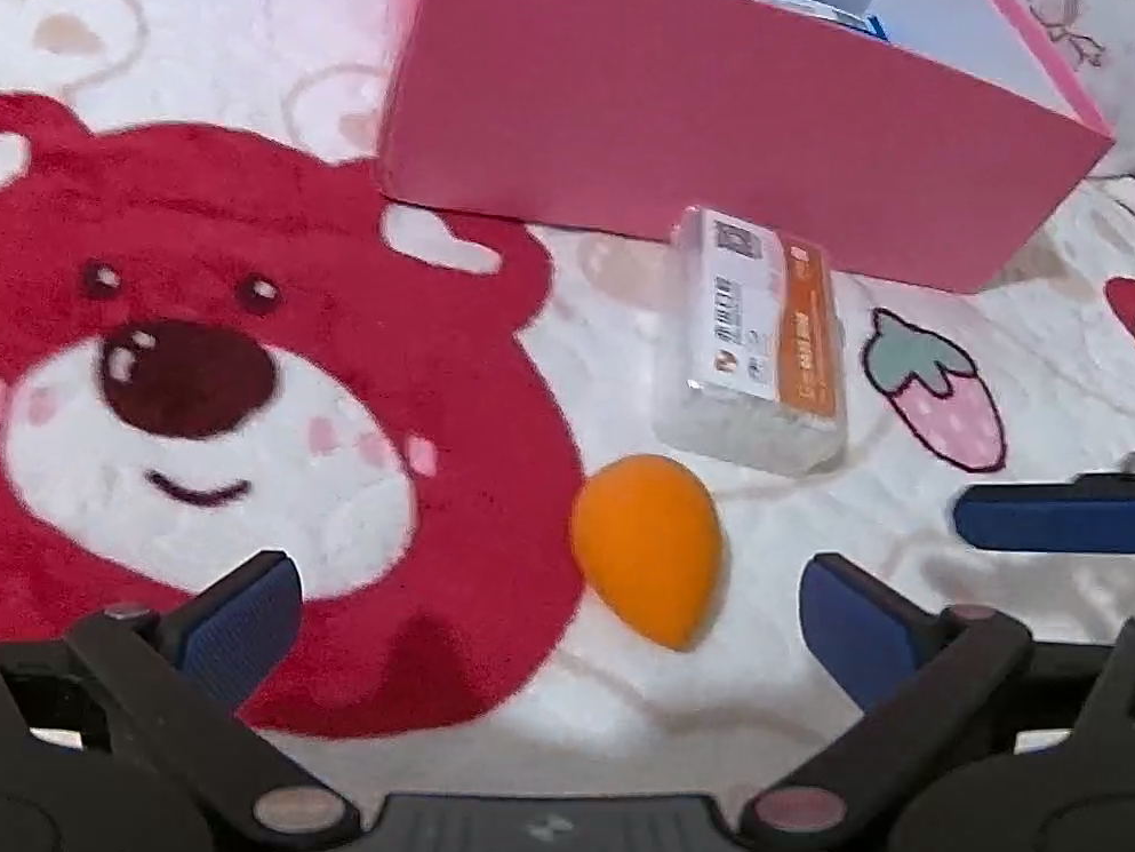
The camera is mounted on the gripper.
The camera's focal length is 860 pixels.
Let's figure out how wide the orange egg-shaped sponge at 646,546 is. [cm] 4.4
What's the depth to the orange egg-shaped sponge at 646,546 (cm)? 20.8
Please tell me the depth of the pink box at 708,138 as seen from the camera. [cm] 27.9
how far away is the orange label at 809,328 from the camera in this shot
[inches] 10.9
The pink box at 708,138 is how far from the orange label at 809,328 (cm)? 7.2
